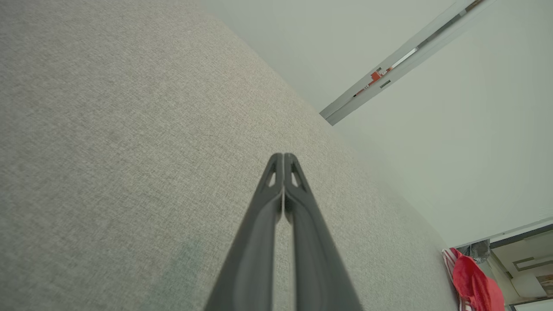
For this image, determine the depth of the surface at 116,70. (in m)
Approx. 0.178 meters.
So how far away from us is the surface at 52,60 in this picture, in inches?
Approx. 5.8 inches.
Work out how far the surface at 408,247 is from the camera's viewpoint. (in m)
Approx. 0.366 meters.
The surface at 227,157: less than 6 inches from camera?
No.
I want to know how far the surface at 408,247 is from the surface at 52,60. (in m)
Approx. 0.522 meters.
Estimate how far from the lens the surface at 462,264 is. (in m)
Approx. 0.431 meters.
